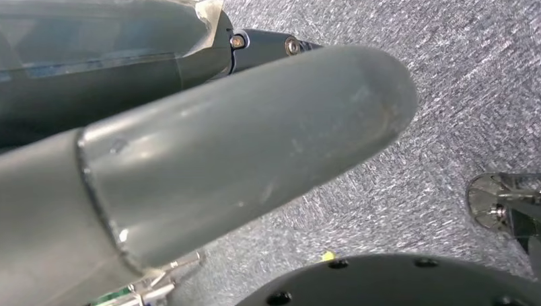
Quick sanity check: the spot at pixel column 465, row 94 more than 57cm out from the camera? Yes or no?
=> no
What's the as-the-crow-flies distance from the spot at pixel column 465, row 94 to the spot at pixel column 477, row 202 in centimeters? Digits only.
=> 16.1
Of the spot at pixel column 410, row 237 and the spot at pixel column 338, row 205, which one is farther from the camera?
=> spot at pixel column 338, row 205
